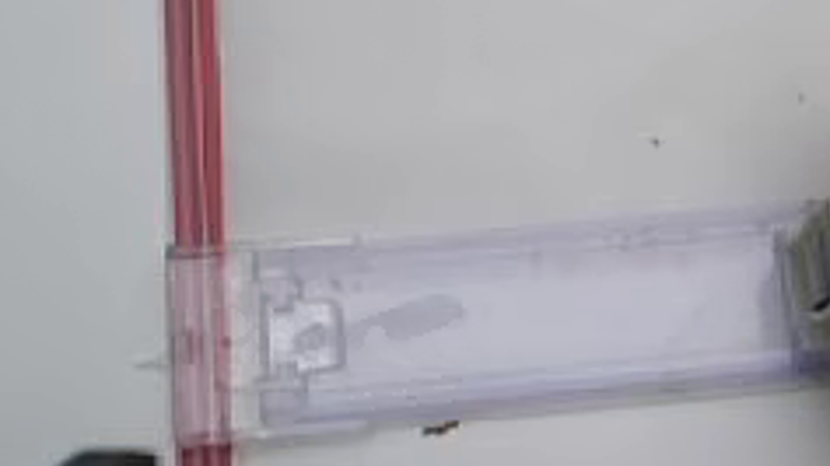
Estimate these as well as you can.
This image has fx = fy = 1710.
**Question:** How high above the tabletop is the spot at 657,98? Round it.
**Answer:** 0 cm.

